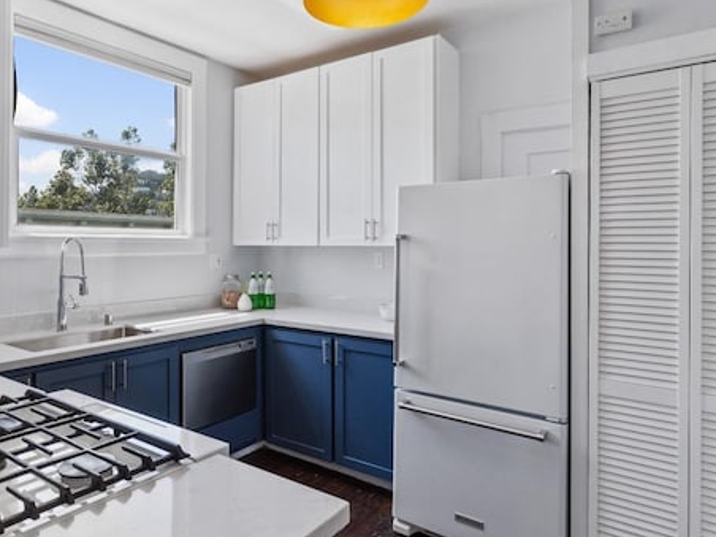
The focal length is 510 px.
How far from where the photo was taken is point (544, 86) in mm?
2936

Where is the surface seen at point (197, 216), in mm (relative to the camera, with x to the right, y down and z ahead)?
(-1116, -361, 3396)

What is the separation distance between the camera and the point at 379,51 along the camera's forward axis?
9.92 feet

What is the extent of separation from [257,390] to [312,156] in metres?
1.54

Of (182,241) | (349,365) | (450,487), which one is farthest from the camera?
(182,241)

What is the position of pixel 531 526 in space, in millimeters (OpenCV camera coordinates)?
(670, 1015, 2128)

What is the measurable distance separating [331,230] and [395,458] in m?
1.43

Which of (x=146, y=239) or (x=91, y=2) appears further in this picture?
(x=146, y=239)

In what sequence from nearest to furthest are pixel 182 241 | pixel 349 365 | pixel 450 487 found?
pixel 450 487, pixel 349 365, pixel 182 241

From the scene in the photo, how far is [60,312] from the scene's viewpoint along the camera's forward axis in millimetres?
2553

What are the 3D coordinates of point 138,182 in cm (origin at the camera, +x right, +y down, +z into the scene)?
(-142, -55, 313)

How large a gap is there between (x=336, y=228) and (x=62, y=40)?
6.23 feet

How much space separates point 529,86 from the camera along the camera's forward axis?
9.76ft

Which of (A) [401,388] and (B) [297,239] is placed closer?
(A) [401,388]

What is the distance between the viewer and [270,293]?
11.7 feet

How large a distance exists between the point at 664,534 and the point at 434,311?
1.09 m

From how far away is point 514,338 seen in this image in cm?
214

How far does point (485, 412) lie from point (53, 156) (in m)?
2.59

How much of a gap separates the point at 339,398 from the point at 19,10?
2644 millimetres

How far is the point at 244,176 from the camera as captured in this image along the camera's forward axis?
11.9ft

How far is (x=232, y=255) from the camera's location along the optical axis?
12.3 feet

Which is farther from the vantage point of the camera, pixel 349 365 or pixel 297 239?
pixel 297 239

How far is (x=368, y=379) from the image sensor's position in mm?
2753
